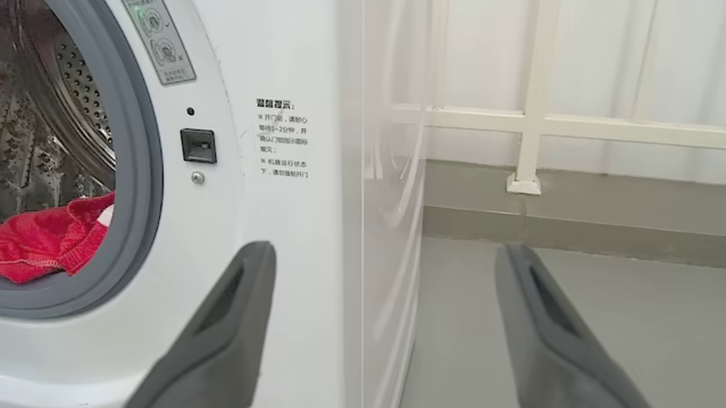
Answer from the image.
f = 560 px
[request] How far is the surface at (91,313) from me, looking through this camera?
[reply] around 17.7 in
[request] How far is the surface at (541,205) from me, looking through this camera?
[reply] around 48.2 in
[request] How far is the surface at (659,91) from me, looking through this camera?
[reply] around 48.4 in
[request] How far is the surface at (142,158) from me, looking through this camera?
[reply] around 14.6 in
